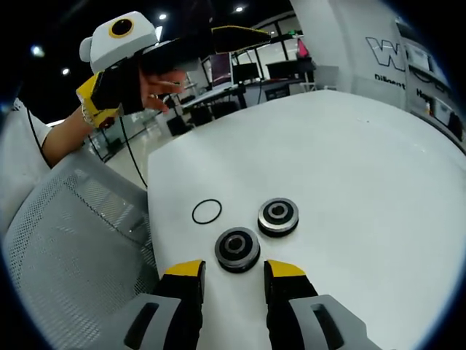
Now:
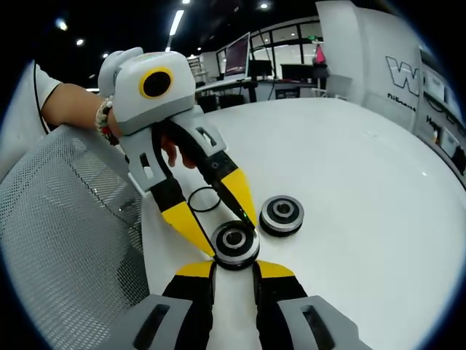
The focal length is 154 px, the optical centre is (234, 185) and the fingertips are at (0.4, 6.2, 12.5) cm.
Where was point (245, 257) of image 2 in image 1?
[246, 260]
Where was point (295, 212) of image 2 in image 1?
[290, 212]
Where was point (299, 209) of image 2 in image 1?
[293, 209]
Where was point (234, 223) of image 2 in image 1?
[233, 230]
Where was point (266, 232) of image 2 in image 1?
[265, 234]
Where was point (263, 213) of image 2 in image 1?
[259, 217]
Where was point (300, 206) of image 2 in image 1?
[294, 206]
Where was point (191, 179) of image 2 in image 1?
[193, 193]
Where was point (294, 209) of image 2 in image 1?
[288, 209]
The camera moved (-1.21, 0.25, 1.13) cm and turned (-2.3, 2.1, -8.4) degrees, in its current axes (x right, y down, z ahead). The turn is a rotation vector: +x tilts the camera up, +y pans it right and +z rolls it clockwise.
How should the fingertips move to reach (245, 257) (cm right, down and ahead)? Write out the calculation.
Same point in image 1: (246, 260)
Lens distortion: small
Corrected for the turn = (246, 260) rotated by (2.3, -2.1, 8.4) degrees = (230, 253)
Disparity in x = 230 − 245 = -15 px
Pixels from centre = 230 − 234 = -4 px
Depth = (focal length × move right − pixels from centre × move ahead) ÷ disparity = (154 × (-1.21) − (-4) × 1.13) ÷ (-15) = (-186.34 − (-4.52)) ÷ (-15) = -181.82 ÷ (-15) = 12.1 cm
Right of the camera ≈ 0.9 cm
Down from the camera ≈ 6.2 cm
Offset = (right, down, depth) − fingertips = (0.9, 6.2, 12.1) − (0.4, 6.2, 12.5) = (0.5, 0.0, -0.4) cm
Between the fingers? yes
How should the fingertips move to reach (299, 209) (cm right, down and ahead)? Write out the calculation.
Same point in image 1: (293, 209)
Lens distortion: too large to triangulate
Depth ≈ 13.8 cm
Right of the camera ≈ 6.2 cm
Down from the camera ≈ 2.4 cm
Offset = (right, down, depth) − fingertips = (6.2, 2.4, 13.8) − (0.4, 6.2, 12.5) = (5.8, -3.8, 1.3) cm
Between the fingers? no
